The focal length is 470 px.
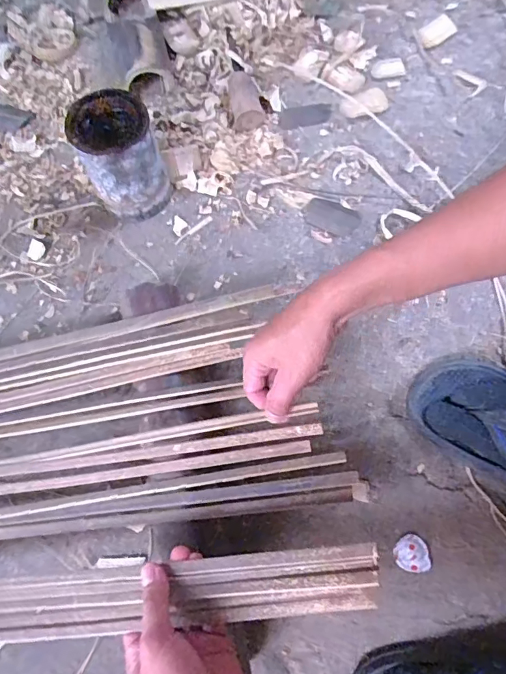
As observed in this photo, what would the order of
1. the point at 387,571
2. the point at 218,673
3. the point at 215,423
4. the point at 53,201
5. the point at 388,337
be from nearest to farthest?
1. the point at 218,673
2. the point at 215,423
3. the point at 387,571
4. the point at 388,337
5. the point at 53,201

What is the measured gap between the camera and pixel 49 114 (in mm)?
730

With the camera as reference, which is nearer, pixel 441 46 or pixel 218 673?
pixel 218 673

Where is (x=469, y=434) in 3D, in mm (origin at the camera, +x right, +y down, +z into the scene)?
(237, 106, 518)

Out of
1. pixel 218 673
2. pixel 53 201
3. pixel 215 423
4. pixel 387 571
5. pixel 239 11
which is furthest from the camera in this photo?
pixel 239 11

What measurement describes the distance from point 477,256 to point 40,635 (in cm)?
47.9

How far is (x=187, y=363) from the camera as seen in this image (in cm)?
51.9

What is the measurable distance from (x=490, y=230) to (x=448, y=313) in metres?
0.264

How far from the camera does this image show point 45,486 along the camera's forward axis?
504 mm

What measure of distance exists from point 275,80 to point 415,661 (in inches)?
30.68

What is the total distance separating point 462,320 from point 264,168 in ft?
1.128

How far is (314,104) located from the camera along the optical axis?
28.73 inches

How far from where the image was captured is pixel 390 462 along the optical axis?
21.63 inches

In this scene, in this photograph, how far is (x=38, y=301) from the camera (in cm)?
64.1

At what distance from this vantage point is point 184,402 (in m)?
0.507

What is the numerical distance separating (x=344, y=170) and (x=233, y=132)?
6.79 inches

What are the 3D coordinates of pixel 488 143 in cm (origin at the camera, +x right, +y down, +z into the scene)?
(33.8, -27.8, 68.0)

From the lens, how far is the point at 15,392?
53.7cm

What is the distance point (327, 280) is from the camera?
0.395 meters

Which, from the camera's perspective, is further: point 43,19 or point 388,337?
point 43,19

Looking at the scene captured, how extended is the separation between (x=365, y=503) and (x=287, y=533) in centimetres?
9.4

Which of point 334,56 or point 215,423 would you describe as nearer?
point 215,423

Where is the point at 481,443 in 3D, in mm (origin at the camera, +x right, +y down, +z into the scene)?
(248, 116, 513)
